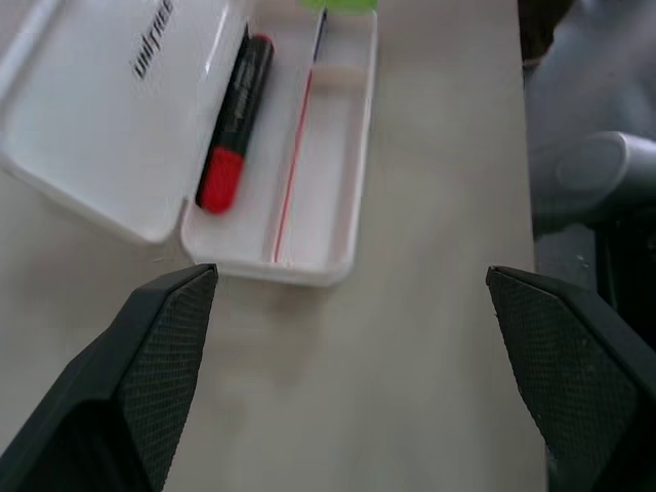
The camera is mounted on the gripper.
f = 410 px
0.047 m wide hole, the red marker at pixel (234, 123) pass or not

yes

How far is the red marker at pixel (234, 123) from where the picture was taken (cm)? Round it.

Close to 23 cm.

